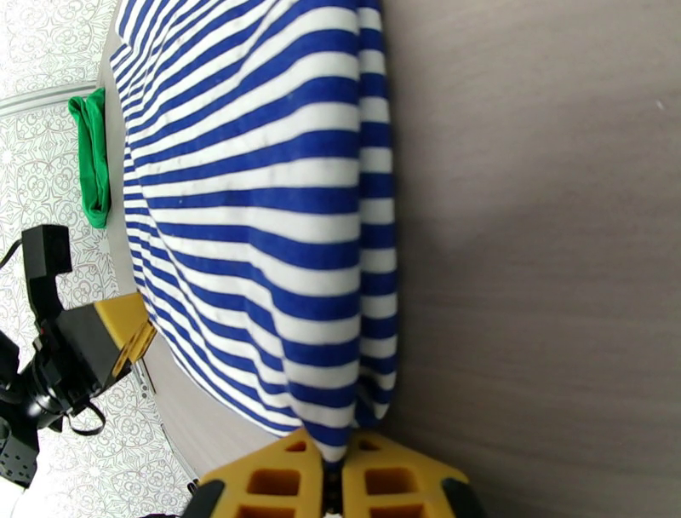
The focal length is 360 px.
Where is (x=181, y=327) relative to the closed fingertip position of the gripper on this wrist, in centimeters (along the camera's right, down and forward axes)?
(-7.3, -2.0, 5.8)

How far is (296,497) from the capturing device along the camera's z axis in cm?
5.7

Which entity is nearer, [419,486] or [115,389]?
[419,486]

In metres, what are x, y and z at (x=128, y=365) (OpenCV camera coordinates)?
(-0.160, 0.077, 0.227)

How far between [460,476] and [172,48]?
0.510 feet

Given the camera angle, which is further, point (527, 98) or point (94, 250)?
point (94, 250)

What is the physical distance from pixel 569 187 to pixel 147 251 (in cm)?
18.0

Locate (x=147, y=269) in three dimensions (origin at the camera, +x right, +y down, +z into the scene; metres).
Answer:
(-0.103, 0.004, 0.173)

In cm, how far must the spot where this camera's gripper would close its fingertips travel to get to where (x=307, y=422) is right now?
2.7

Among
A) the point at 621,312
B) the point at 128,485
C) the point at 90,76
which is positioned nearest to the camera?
the point at 621,312

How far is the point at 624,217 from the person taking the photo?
0.122 ft

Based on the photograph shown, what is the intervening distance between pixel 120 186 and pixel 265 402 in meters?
0.324

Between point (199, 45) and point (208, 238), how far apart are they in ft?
0.199

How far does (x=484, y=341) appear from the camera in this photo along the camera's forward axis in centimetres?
6.0

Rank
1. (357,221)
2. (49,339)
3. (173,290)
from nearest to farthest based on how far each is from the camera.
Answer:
1. (357,221)
2. (173,290)
3. (49,339)

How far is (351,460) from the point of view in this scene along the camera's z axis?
70 mm

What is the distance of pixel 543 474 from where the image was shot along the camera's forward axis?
0.053m

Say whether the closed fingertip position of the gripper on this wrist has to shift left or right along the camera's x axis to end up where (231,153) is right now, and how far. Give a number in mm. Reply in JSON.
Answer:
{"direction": "left", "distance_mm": 28}

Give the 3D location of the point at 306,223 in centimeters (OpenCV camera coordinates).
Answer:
(-0.5, -0.6, 5.9)

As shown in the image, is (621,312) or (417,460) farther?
(417,460)

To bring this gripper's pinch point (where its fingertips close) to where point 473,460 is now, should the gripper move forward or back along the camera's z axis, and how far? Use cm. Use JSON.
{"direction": "back", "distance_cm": 2.3}

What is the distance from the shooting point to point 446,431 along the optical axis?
7.2 cm

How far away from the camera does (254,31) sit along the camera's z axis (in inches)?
2.64

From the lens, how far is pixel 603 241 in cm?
4.1

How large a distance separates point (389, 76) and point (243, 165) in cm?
3.8

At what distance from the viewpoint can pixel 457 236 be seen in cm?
6.0

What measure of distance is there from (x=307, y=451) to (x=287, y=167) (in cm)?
6.1
